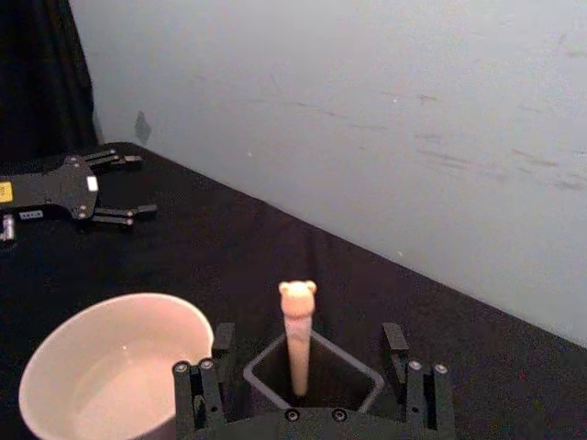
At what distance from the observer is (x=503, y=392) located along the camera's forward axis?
1.087 feet

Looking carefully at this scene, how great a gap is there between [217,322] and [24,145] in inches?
31.13

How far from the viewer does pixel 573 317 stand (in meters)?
0.386

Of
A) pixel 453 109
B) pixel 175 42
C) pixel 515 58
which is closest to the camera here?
pixel 515 58

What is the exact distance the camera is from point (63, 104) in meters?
0.855

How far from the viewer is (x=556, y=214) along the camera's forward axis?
36.1 centimetres

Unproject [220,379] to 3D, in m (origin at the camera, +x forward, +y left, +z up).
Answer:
(0.129, 0.025, -0.057)

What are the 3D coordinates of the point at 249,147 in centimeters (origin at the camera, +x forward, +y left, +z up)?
(60.6, 6.9, 12.3)

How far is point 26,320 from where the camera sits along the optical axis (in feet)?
1.244

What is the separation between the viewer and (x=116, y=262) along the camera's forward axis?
1.548 ft

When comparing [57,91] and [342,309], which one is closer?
[342,309]

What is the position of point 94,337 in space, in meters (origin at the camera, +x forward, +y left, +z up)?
(0.307, 0.168, -0.101)

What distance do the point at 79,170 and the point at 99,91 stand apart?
0.607m

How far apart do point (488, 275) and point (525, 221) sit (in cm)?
8.2

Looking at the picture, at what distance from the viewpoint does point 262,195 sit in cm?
63.0

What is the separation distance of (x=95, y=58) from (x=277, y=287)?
72.6 centimetres

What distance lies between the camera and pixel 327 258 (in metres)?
0.495

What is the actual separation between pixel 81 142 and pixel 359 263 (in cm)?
80.9

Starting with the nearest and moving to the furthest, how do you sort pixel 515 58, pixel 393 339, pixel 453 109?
pixel 393 339, pixel 515 58, pixel 453 109

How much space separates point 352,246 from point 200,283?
8.57 inches

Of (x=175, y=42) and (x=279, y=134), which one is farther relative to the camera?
(x=175, y=42)

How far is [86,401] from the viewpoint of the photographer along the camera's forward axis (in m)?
0.290
